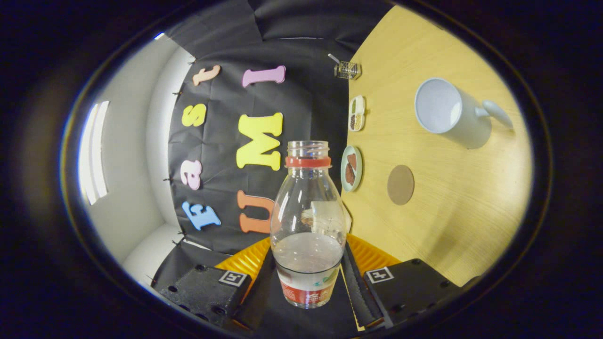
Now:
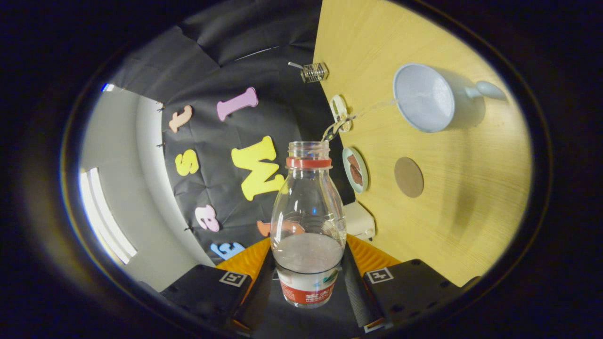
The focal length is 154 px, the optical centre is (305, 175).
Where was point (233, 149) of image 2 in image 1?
[243, 115]
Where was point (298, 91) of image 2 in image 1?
[324, 82]
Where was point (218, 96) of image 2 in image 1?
[249, 65]
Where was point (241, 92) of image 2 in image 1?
[272, 68]
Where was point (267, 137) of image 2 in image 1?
[279, 114]
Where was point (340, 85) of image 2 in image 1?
[367, 88]
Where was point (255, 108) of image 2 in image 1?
[279, 85]
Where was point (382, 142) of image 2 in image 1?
[386, 148]
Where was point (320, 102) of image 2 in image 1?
[340, 98]
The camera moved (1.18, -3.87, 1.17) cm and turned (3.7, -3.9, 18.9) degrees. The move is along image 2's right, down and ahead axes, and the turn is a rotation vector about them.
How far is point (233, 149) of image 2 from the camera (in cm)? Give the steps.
Same point in image 1: (243, 115)
Lens distortion: too large to triangulate
Depth ≈ 83.8 cm
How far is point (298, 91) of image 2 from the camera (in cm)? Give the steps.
Same point in image 1: (324, 82)
Lens distortion: too large to triangulate
Depth ≈ 74.1 cm
